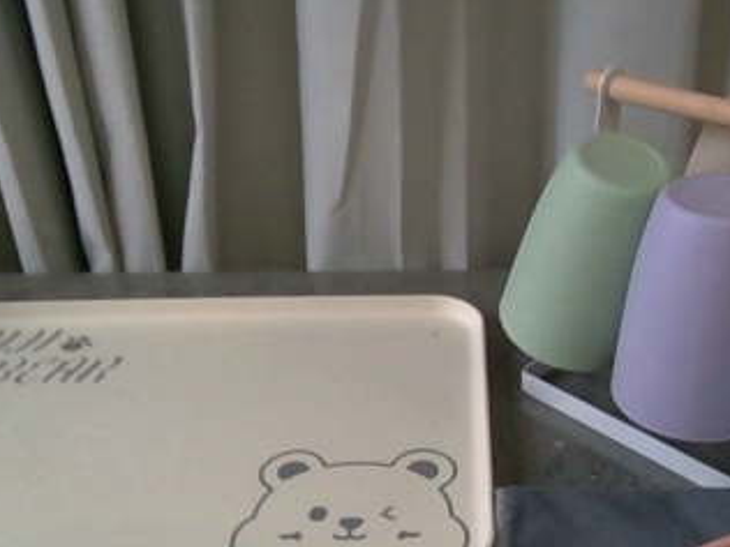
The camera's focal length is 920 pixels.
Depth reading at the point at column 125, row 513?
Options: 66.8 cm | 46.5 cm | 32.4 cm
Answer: 46.5 cm
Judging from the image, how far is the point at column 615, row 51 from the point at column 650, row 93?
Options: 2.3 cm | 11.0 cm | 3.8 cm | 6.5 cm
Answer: 11.0 cm
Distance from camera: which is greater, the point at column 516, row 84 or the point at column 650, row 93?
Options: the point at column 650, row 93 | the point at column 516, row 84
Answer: the point at column 516, row 84
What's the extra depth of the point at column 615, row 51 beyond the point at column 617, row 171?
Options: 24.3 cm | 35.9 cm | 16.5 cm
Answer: 16.5 cm
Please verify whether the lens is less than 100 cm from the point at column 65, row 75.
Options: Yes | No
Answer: Yes
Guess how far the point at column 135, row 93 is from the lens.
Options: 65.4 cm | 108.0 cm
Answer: 65.4 cm
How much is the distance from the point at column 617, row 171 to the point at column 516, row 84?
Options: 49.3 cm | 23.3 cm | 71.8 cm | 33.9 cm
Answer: 23.3 cm
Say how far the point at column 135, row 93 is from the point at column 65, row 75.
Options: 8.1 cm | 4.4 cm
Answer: 4.4 cm
